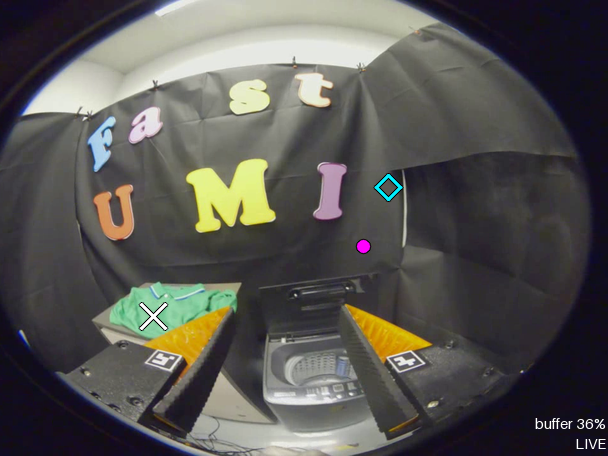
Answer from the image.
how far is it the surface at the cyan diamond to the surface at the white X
99.8 centimeters.
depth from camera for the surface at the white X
31.4 centimeters.
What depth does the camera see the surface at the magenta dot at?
93.4 centimeters.
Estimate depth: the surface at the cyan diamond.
85.3 centimeters.
